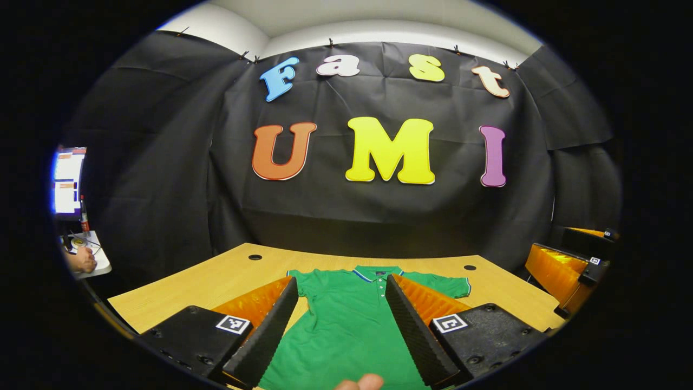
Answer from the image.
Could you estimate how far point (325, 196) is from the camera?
0.669 meters
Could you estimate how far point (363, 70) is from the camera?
0.604 meters
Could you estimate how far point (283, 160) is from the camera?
0.685 meters
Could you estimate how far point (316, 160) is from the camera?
0.670 meters
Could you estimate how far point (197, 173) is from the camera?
0.604 meters
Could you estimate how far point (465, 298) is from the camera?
0.281 meters
